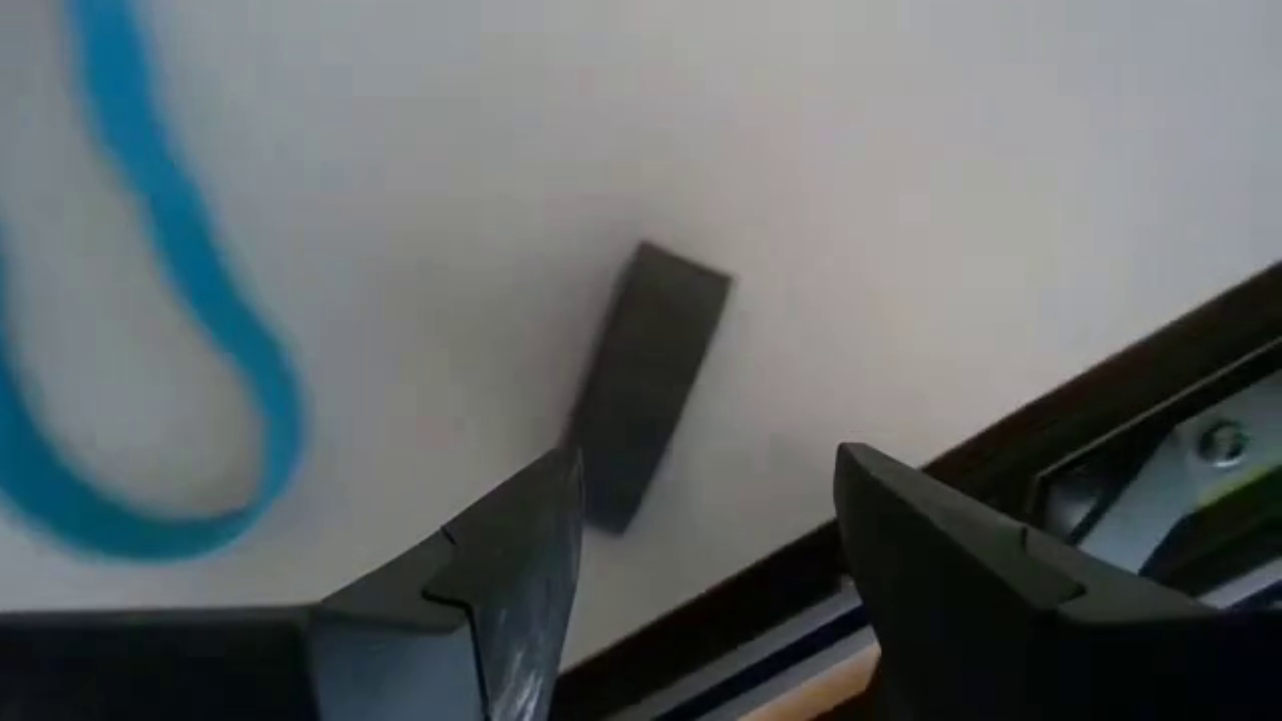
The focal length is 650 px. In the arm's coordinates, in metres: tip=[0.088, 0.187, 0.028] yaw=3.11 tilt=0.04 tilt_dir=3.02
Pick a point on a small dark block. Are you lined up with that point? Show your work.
Small dark block: at (652, 381)
Going straight down, the gripper lands at: (697, 400)
Offset right in the picture ≈ -0.010 m
Offset up in the picture ≈ 0.005 m
Picture right, in the arm's axes = (cos(yaw), sin(yaw)) = (cos(3.11), sin(3.11)) = (-1.000, 0.032)
Picture up, in the arm's axes = (-sin(yaw), cos(yaw)) = (-0.032, -1.000)
Move = offset right * picture right + offset up * picture up = -0.010 * (-1.000, 0.032) + 0.005 * (-0.032, -1.000) = (0.010, -0.005) m
New position = tip + move = (0.088, 0.187) + (0.010, -0.005) = (0.098, 0.182) m
Length of the move = sqrt(0.010^2 + (-0.005)^2) = 0.011 m
Lined up (within 0.02 m)? 0.011 < 0.02, so yes
